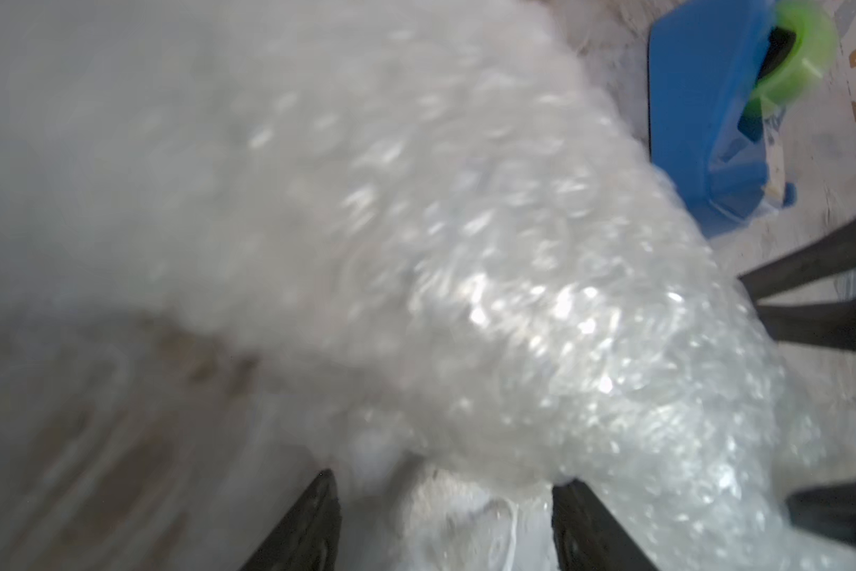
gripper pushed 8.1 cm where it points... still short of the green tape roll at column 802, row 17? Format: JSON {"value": true}
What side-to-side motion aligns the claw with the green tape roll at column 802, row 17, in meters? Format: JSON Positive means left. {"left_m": -0.160}
